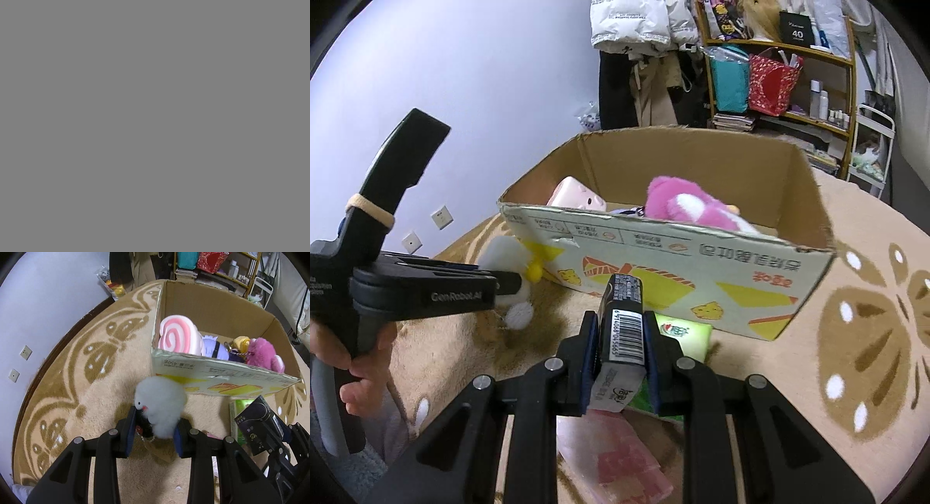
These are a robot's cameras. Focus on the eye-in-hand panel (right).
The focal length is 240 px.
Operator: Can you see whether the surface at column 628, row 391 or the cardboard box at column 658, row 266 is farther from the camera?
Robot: cardboard box at column 658, row 266
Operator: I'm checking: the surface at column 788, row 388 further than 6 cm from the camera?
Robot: Yes.
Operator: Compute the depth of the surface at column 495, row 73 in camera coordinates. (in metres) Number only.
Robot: 0.741
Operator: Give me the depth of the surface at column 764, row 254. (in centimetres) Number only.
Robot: 10.5
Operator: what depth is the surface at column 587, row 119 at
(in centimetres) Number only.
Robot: 107.0
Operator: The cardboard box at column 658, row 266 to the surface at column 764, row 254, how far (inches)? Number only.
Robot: 2.6
